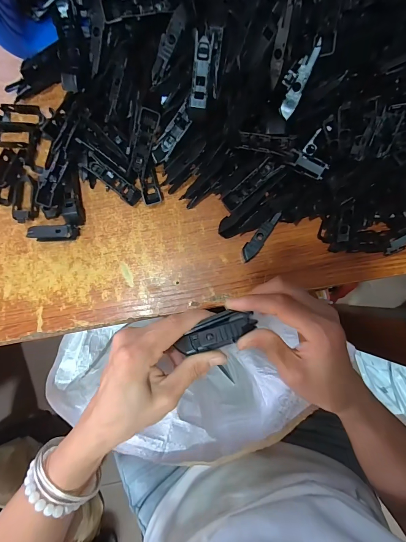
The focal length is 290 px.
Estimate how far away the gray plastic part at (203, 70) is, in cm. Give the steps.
Opposite edges: (205, 33), (197, 109)
Actual span ≈ 6.7 cm
Span in the image = √((205 - 197)² + (109 - 33)²) = 76 px
Depth = focal length × actual span / span in the image = 290 × 6.7 / 76 = 25.6 cm
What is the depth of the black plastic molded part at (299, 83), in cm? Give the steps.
Opposite edges: (320, 36), (285, 120)
Actual span ≈ 8.2 cm
Span in the image = √((320 - 285)² + (120 - 36)²) = 91 px
Depth = focal length × actual span / span in the image = 290 × 8.2 / 91 = 26.1 cm
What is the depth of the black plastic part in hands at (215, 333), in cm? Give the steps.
Opposite edges: (177, 351), (253, 313)
Actual span ≈ 6.6 cm
Span in the image = √((253 - 177)² + (351 - 313)²) = 85 px
Depth = focal length × actual span / span in the image = 290 × 6.6 / 85 = 22.5 cm
